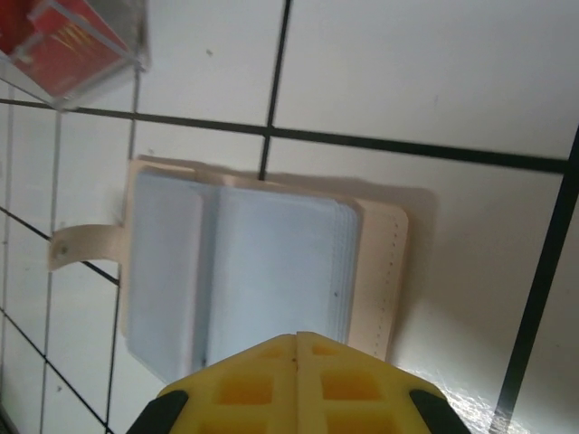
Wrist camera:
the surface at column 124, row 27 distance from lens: 0.185 m.
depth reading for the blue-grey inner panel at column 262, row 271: 0.136 m.
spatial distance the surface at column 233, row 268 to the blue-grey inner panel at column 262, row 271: 0.015 m.
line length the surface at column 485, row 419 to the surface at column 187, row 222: 0.129 m.
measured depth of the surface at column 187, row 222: 0.158 m.
